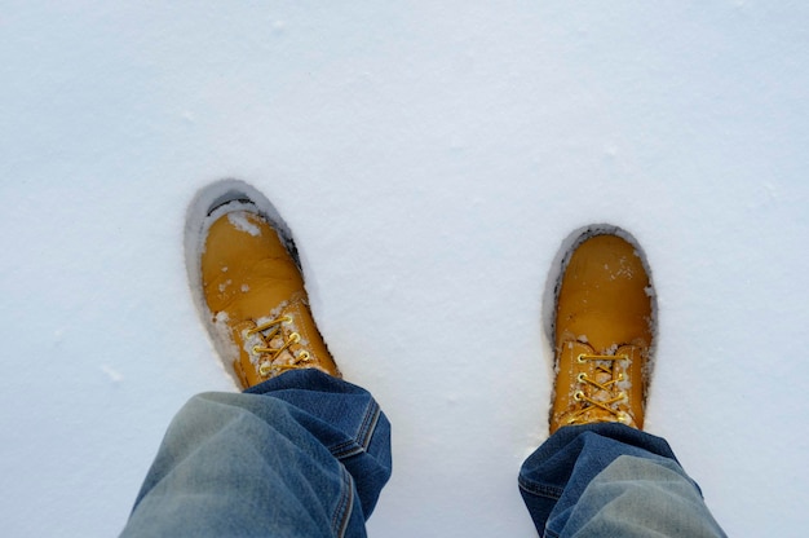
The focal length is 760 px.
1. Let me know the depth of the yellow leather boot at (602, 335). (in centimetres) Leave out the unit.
51.6
